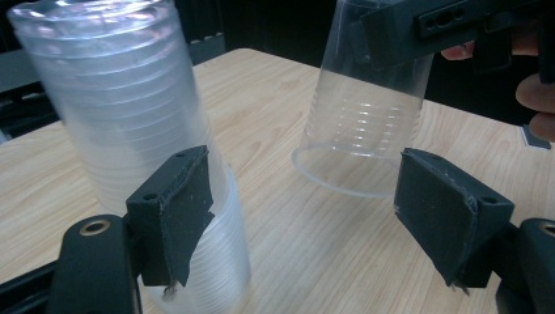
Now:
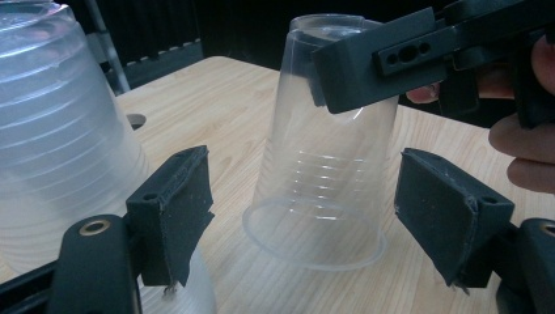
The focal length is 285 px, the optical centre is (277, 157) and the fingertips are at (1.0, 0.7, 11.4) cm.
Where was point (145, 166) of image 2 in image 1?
[210, 133]
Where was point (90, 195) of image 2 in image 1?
[168, 151]
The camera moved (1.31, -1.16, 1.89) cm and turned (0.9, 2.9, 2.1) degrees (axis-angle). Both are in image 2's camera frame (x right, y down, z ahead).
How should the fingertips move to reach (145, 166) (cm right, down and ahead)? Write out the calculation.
Same point in image 1: (210, 133)
Lens distortion: small
Corrected for the turn = (210, 133) rotated by (-0.9, -2.9, -2.1) degrees = (194, 140)
Shift in x = 194 − 145 = 49 px
Pixels from centre = 194 − 277 = -83 px
Depth = (focal length × move right − pixels from centre × move ahead) / shift = (285 × 1.31 − (-83) × 1.89) / 49 = (373.35 − (-156.87)) / 49 = 530.22 / 49 = 10.8 cm
Right of the camera = (x − centre x) × depth / focal length = (145 − 277) × 10.8 / 285 = -5.0 cm
Down from the camera = (y − centre y) × depth / focal length = (166 − 157) × 10.8 / 285 = 0.3 cm
Offset = (right, down, depth) − fingertips = (-5.0, 0.3, 10.8) − (1.0, 0.7, 11.4) = (-6.0, -0.4, -0.6) cm
Between the fingers? no
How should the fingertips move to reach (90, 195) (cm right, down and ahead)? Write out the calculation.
Same point in image 1: (168, 151)
Lens distortion: small
Corrected for the turn = (168, 151) rotated by (-0.9, -2.9, -2.1) degrees = (151, 160)
Shift in x = 151 − 90 = 61 px
Pixels from centre = 151 − 277 = -126 px
Depth = (focal length × move right − pixels from centre × move ahead) / shift = (285 × 1.31 − (-126) × 1.89) / 61 = (373.35 − (-238.14)) / 61 = 611.49 / 61 = 10.0 cm
Right of the camera = (x − centre x) × depth / focal length = (90 − 277) × 10.0 / 285 = -6.6 cm
Down from the camera = (y − centre y) × depth / focal length = (195 − 157) × 10.0 / 285 = 1.3 cm
Offset = (right, down, depth) − fingertips = (-6.6, 1.3, 10.0) − (1.0, 0.7, 11.4) = (-7.6, 0.6, -1.4) cm
Between the fingers? no
